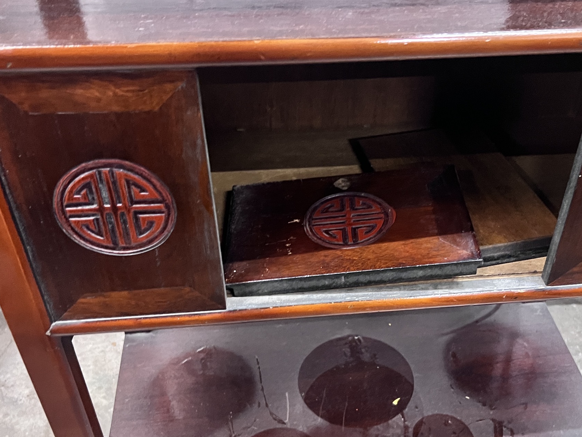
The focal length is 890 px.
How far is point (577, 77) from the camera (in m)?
1.051
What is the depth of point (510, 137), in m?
1.127
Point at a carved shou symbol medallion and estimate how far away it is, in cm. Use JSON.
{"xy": [114, 207], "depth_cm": 78.3}
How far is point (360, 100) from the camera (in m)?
1.163
